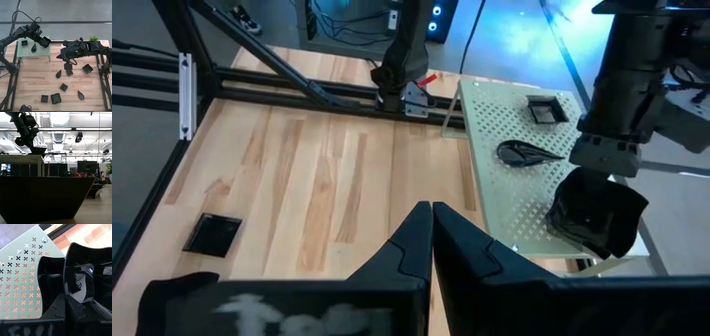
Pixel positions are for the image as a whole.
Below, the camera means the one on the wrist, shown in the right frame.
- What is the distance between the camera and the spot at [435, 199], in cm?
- Looks like 57.5 cm.
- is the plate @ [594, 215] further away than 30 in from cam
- Nope.
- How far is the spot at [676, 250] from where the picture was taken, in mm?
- Approximately 1684 mm.
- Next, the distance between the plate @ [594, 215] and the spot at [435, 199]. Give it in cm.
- Looks like 26.9 cm.
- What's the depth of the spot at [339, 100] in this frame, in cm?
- Its depth is about 63.2 cm.
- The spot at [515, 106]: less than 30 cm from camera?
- Nope.
